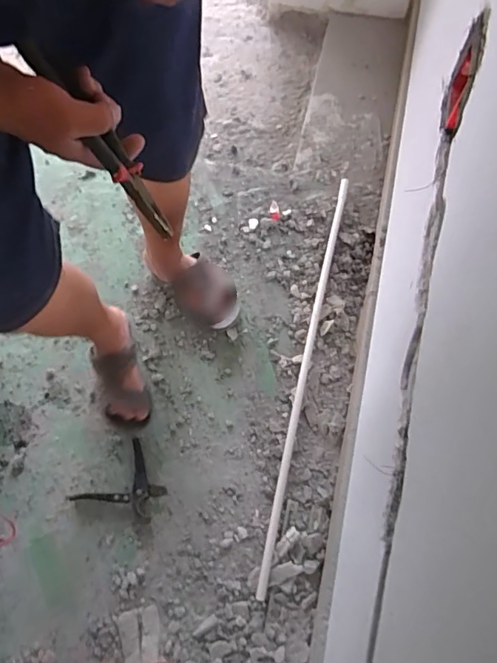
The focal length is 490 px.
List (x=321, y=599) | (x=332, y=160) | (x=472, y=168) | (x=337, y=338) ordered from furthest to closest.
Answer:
(x=332, y=160), (x=337, y=338), (x=321, y=599), (x=472, y=168)

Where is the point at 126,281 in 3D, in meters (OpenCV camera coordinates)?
(-0.282, -0.116, 1.136)

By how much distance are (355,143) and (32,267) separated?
1.012 meters

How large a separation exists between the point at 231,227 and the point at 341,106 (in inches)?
19.31

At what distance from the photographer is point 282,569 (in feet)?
2.852

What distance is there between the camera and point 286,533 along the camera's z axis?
2.942 feet

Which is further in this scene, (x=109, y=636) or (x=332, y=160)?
(x=332, y=160)

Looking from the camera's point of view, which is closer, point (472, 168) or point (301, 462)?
point (472, 168)

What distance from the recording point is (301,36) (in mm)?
1534

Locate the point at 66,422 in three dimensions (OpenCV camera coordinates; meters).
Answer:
(-0.376, 0.189, 1.012)

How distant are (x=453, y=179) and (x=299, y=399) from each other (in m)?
0.533

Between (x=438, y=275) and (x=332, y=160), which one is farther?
(x=332, y=160)

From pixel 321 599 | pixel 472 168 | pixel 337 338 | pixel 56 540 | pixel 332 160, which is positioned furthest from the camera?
pixel 332 160

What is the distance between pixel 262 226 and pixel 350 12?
31.23 inches

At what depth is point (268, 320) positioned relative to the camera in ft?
3.560

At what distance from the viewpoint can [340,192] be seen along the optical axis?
120.4cm

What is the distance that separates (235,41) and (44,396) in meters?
1.241

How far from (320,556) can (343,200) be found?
79.5 cm

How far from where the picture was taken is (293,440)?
38.35 inches

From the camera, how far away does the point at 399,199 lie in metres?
1.091

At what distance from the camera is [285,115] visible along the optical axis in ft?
4.608

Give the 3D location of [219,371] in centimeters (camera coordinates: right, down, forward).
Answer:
(-6.3, 8.6, 104.7)

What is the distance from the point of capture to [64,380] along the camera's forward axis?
1.041m
